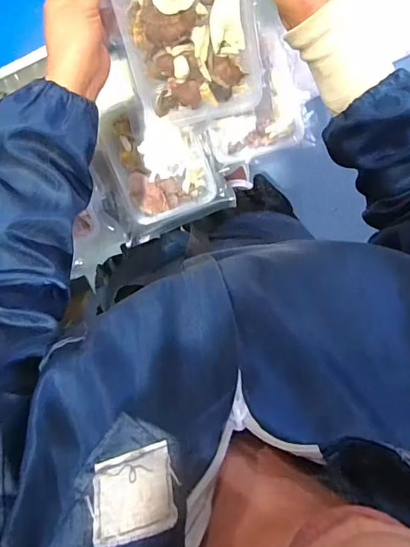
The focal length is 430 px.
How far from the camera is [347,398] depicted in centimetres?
23.7

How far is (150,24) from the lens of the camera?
0.358m

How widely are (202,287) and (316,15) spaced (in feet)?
0.791

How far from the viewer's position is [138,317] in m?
0.295

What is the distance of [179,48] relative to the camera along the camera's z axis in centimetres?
38.8

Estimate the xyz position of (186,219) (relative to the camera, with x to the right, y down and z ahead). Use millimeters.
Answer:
(-28, -79, 614)

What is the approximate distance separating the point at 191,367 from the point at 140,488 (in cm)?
8.4

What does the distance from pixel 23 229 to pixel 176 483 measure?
241 mm

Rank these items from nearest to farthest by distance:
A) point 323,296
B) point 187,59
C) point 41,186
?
point 323,296
point 41,186
point 187,59

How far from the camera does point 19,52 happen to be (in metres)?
0.472

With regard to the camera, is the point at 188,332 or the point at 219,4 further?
the point at 219,4

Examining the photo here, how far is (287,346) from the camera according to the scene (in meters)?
0.256

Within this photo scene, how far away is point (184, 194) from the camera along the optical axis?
0.593 meters

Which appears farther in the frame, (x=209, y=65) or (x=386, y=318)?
(x=209, y=65)

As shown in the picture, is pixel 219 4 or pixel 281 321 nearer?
pixel 281 321

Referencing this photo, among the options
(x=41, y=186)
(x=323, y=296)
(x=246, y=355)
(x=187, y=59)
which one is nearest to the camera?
(x=246, y=355)

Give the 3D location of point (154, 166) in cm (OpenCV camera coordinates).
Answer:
(-7.1, -14.9, 58.0)

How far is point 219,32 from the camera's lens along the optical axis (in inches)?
14.87

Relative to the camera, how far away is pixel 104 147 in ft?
1.891

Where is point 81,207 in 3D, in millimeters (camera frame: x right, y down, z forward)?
(-116, -62, 388)

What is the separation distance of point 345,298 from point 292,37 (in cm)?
23.0

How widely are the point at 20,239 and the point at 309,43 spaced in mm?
298

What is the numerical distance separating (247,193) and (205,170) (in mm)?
532
